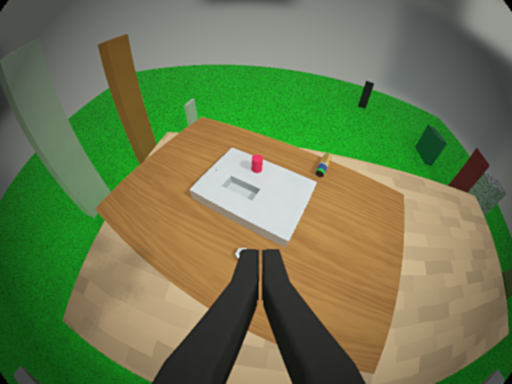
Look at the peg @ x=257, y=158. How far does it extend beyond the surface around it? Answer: around 3 centimeters
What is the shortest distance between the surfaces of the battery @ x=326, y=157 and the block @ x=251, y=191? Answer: around 4 centimeters
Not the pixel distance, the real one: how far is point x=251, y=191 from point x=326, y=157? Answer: around 20 centimeters
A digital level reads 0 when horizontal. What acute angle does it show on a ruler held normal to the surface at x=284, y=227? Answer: around 90 deg
